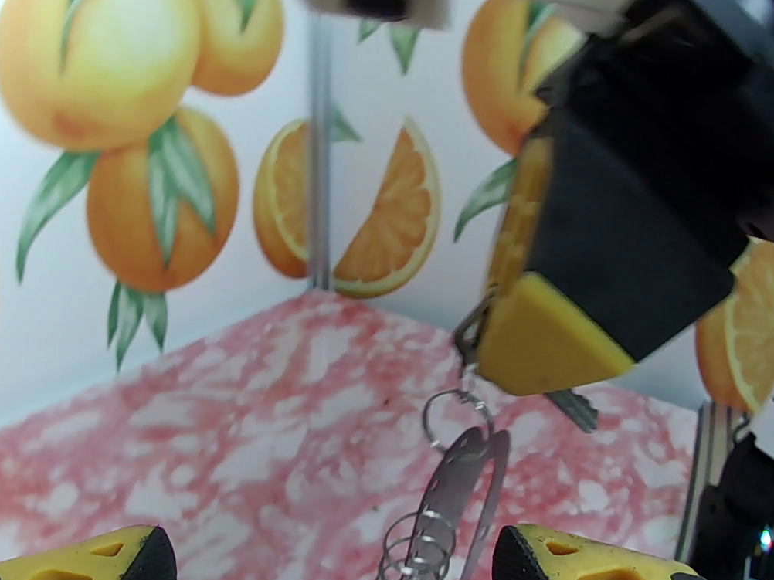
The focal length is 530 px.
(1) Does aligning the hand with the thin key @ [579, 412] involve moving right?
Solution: Yes.
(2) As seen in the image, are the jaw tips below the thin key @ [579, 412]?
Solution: Yes.
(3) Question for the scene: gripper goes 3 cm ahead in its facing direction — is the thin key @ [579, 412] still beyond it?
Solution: Yes.
